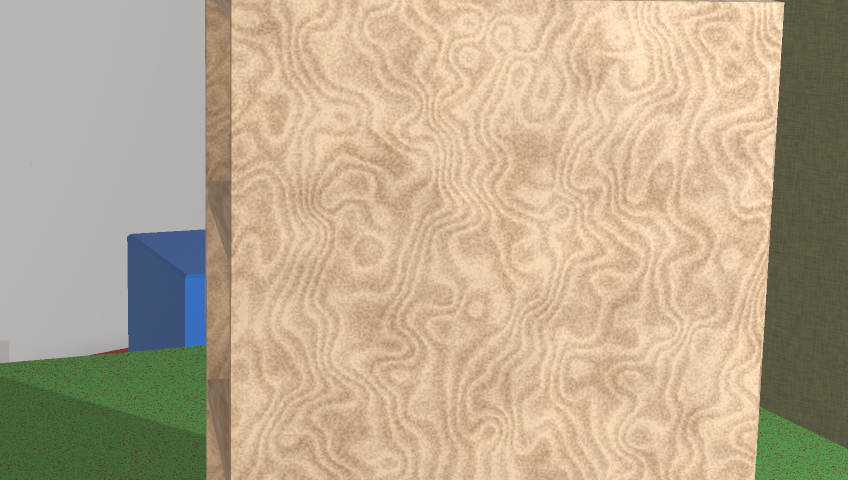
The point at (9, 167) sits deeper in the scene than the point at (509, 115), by 3.28 m.
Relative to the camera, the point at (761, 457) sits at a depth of 1.60 m.
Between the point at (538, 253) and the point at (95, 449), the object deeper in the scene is the point at (95, 449).
